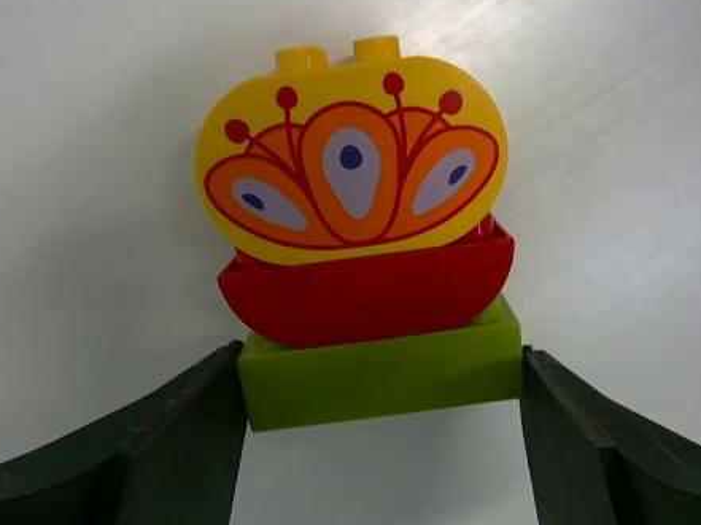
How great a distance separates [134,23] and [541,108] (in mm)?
99

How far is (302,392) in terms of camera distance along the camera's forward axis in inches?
5.50

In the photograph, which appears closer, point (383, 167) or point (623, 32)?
point (383, 167)

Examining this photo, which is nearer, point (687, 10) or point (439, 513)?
point (687, 10)

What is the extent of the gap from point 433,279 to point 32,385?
114mm

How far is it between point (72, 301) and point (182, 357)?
0.03 meters

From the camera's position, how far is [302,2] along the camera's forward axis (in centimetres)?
14.9

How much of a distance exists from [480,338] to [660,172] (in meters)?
0.07

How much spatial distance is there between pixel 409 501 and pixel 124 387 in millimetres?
87

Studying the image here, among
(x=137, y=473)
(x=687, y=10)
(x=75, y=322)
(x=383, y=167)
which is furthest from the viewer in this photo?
(x=75, y=322)

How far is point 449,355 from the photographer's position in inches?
5.40

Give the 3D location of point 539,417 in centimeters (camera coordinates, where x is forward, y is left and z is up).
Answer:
(12.0, -3.8, -3.1)

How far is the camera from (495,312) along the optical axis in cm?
14.0

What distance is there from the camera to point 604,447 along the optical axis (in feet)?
0.27

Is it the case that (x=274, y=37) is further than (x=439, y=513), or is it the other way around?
(x=439, y=513)

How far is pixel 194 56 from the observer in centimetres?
15.2

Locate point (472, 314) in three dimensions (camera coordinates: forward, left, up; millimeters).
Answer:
(135, -27, -11)

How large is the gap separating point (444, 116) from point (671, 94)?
0.242ft

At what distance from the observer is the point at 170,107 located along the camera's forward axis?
0.15 m

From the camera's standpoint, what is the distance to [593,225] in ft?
0.53

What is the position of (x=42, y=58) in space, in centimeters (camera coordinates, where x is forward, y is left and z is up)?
(15.2, 7.1, 4.7)

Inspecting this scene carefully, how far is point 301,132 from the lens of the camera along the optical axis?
0.12 m

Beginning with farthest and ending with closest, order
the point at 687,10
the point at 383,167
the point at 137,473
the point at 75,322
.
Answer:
1. the point at 75,322
2. the point at 687,10
3. the point at 383,167
4. the point at 137,473
